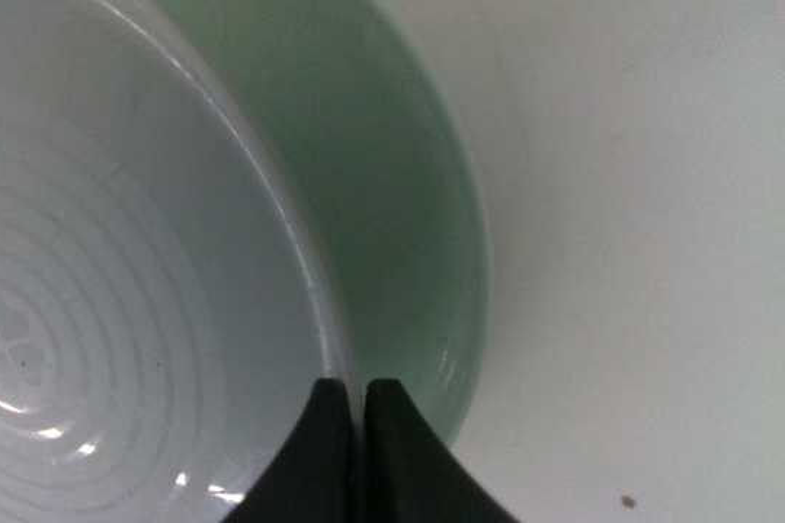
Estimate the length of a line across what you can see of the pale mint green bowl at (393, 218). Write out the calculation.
Real size ≈ 4.5 cm
Edge pixels: (313, 217), (458, 138)
Apparent size = √((458 - 313)² + (217 - 138)²) = 165 px
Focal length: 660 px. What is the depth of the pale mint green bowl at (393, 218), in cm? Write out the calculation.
Distance from the camera = focal length × real size / apparent size = 660 × 4.5 / 165 = 18.0 cm
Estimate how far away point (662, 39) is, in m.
0.15
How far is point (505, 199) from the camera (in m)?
0.17
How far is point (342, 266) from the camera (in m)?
0.18
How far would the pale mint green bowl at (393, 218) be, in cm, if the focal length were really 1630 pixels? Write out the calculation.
Distance from the camera = focal length × real size / apparent size = 1630 × 4.5 / 165 = 44.5 cm
